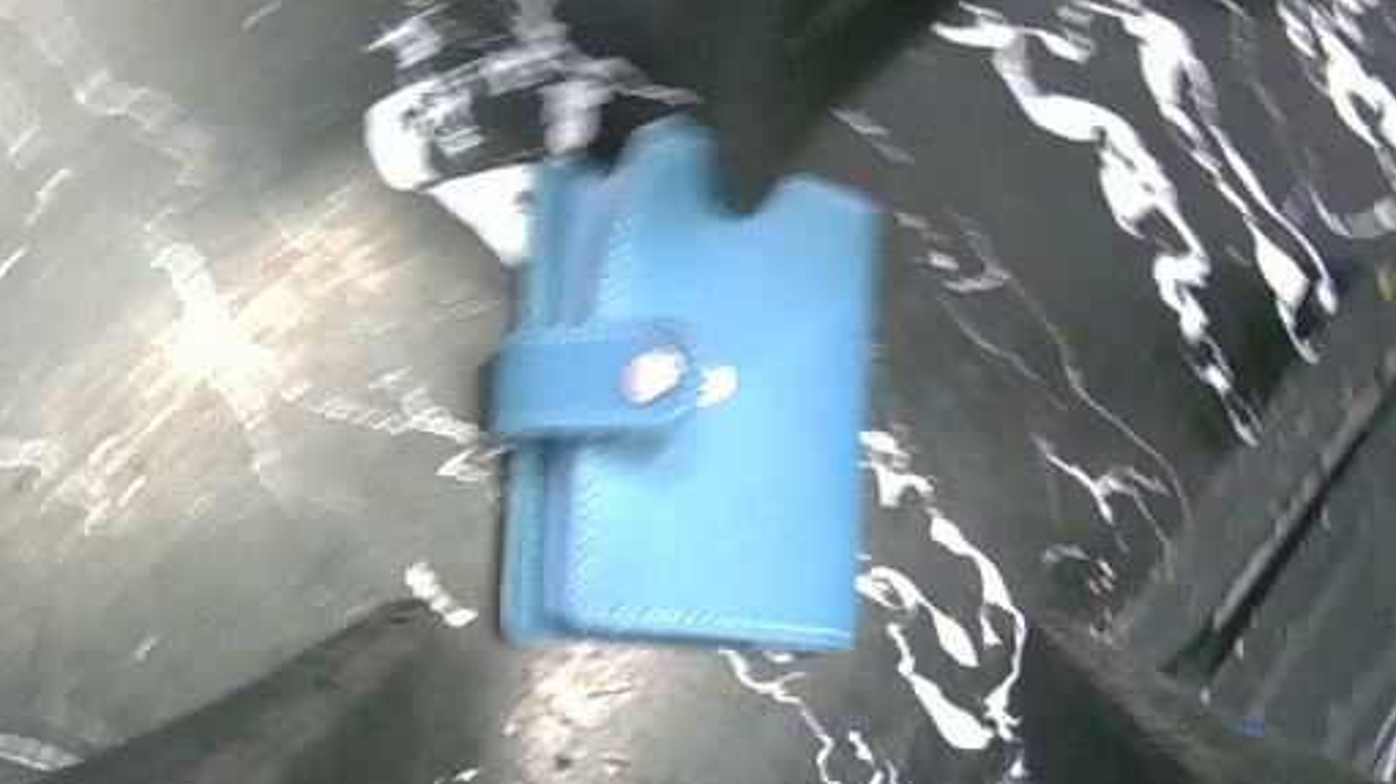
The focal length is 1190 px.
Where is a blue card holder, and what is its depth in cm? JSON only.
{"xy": [678, 372], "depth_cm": 22.5}
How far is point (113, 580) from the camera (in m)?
0.217
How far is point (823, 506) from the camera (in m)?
0.258
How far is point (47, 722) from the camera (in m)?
0.211
